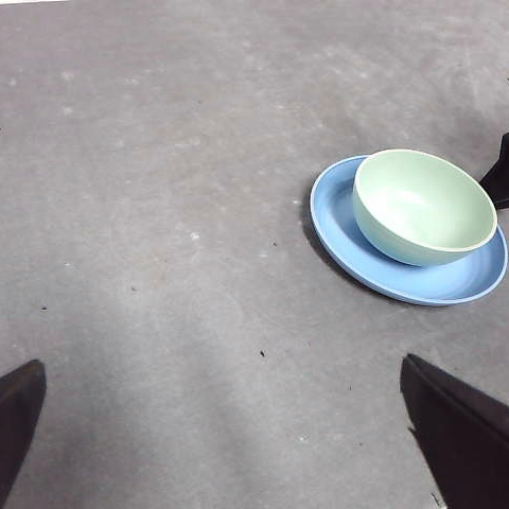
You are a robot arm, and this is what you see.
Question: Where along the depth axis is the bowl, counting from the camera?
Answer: From the lens, the bowl is about 20.4 in away.

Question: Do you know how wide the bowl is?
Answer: From the image, the width of the bowl is estimated at 5.2 in.

